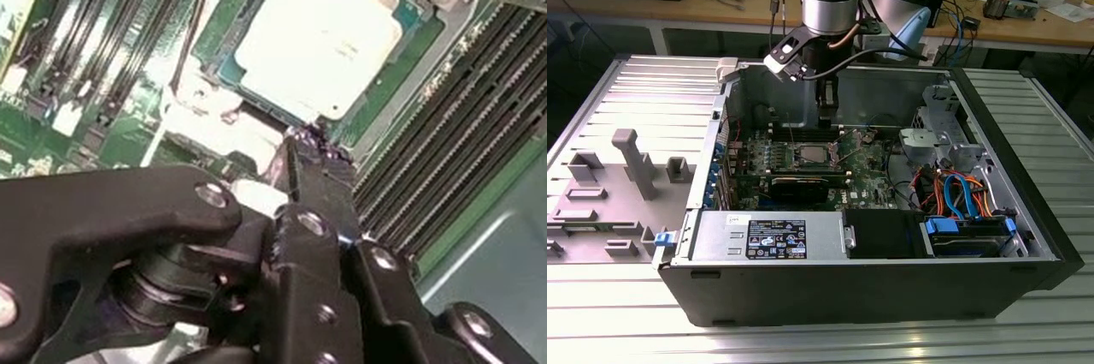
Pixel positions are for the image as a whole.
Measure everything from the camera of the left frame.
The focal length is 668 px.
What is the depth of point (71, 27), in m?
0.21
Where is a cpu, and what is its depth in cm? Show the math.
Pixel: (320, 24)
Endpoints: (262, 4), (380, 70)
Size in the image = √((380 - 262)² + (70 - 4)²) = 135 px
Actual size ≈ 4.3 cm
Depth = focal length × actual size / size in the image = 668 × 4.3 / 135 = 21.3 cm
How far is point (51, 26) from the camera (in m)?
0.21
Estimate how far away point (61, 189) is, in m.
0.09
